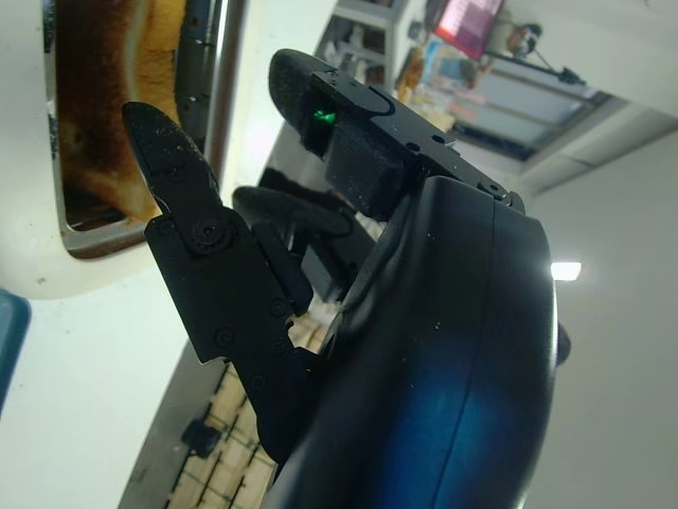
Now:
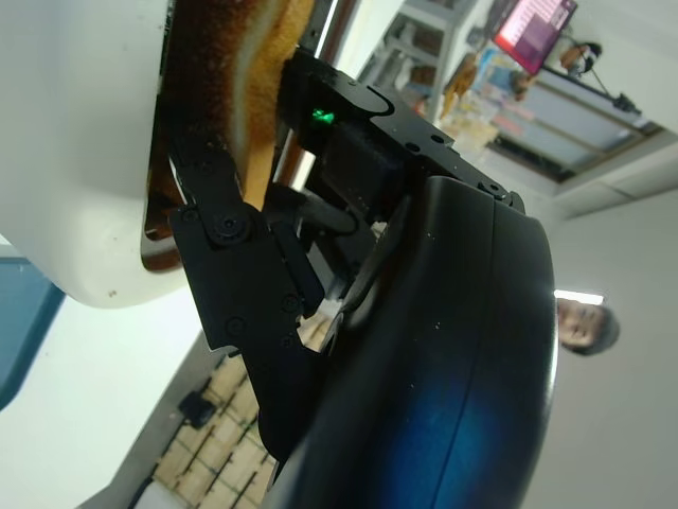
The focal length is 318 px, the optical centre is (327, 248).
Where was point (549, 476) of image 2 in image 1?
[557, 445]
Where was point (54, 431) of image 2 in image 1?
[42, 467]
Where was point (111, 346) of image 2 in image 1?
[88, 372]
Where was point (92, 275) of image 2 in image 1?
[15, 261]
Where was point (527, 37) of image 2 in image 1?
[466, 26]
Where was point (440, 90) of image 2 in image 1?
[391, 86]
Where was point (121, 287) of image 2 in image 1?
[49, 274]
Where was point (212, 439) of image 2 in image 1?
[221, 465]
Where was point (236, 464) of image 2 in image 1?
[250, 488]
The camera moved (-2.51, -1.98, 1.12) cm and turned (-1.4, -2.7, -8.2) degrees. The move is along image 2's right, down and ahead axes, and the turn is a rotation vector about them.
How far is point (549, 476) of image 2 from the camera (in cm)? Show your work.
Same point in image 1: (557, 445)
Lens distortion: small
With the camera's turn undone = (557, 445) rotated by (1.4, 2.7, 8.2) degrees = (546, 473)
Parallax in x = 546 − 549 = -3 px, too small to triangulate
Estimated depth ≈ 228.0 cm
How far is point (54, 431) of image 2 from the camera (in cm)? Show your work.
Same point in image 1: (42, 467)
Lens distortion: too large to triangulate
Estimated depth ≈ 38.2 cm
